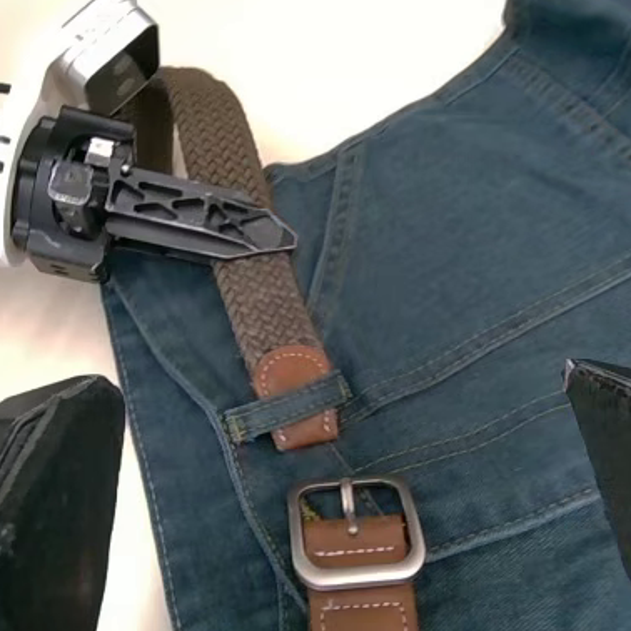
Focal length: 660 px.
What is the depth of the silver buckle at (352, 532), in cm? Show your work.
True size ≈ 4.0 cm
Edge pixels: (291, 538), (419, 527)
Size in the image = √((419 − 291)² + (538 − 527)²) = 128 px
Depth = focal length × true size ÷ size in the image = 660 × 4.0 ÷ 128 = 20.6 cm
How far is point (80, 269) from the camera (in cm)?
25.9
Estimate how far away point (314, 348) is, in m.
0.25
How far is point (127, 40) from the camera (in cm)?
25.5
